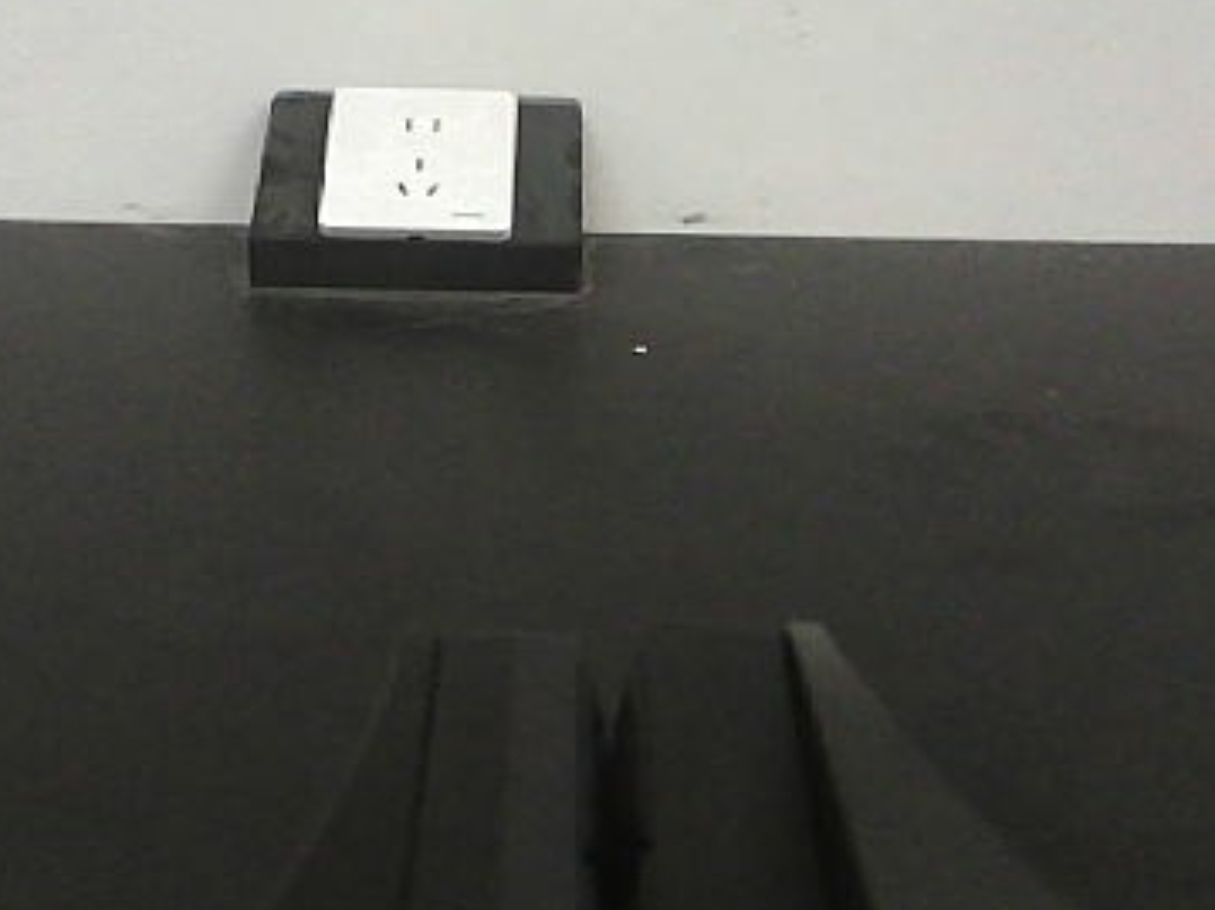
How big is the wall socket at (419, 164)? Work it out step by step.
Physical size ~ 8.5 cm
Endpoints: (326, 164), (516, 164)
Size in pixels = 516 - 326 = 190 px
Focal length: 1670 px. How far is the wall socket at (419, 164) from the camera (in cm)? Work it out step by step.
Distance from the camera = focal length * physical size / size in pixels = 1670 * 8.5 / 190 = 74.7 cm
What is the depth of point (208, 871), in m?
0.38
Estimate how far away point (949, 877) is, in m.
0.09
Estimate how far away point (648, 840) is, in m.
0.09
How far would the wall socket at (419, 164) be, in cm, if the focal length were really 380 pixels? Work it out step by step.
Distance from the camera = focal length * physical size / size in pixels = 380 * 8.5 / 190 = 17.0 cm
